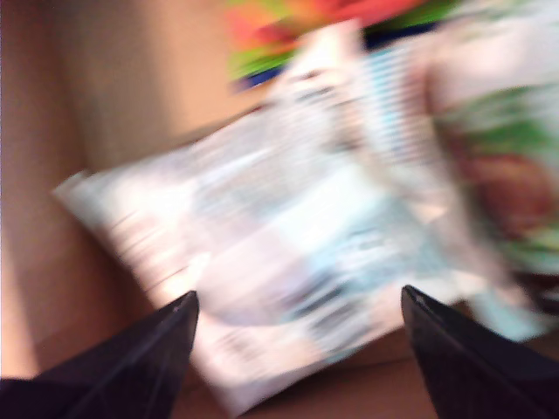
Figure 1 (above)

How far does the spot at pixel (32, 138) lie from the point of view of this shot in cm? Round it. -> ~15 cm
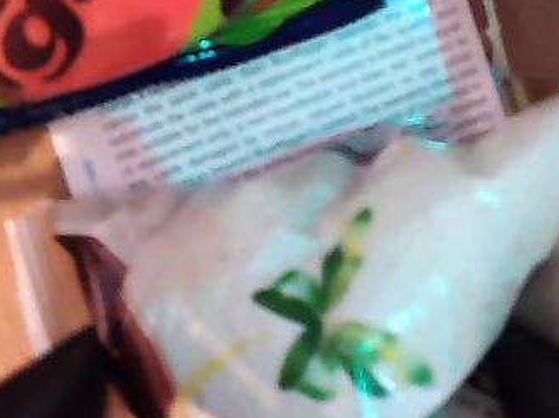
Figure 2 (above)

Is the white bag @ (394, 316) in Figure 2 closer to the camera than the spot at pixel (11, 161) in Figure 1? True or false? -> True
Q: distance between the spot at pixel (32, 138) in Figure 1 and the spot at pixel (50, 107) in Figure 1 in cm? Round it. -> ~2 cm
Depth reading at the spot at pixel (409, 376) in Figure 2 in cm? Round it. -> ~9 cm
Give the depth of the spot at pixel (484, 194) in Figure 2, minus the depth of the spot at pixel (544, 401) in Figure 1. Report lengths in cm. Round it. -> 3 cm
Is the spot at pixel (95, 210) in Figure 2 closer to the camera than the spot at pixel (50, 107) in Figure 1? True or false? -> True
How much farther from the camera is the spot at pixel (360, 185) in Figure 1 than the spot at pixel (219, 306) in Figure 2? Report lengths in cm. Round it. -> 4 cm
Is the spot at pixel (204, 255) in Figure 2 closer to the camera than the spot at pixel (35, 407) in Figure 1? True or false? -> False
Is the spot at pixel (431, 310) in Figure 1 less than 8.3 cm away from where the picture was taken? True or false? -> False
